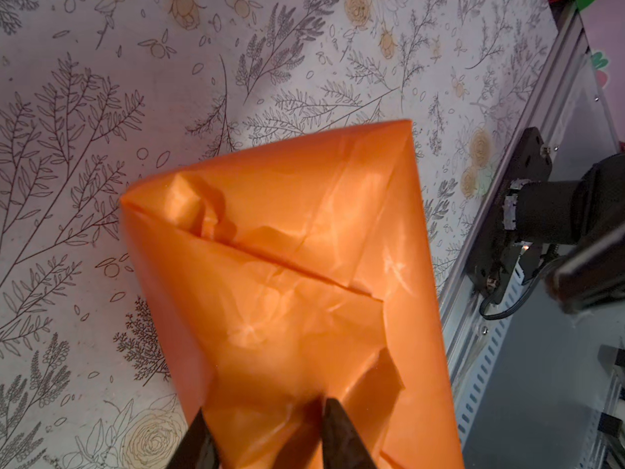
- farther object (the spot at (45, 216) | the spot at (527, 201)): The spot at (527, 201).
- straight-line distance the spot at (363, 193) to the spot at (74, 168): 6 inches.
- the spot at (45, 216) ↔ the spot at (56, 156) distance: 1 inch.
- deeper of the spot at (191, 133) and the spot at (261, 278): The spot at (191, 133).
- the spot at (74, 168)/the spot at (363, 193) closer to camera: The spot at (363, 193).
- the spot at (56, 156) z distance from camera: 6 inches.
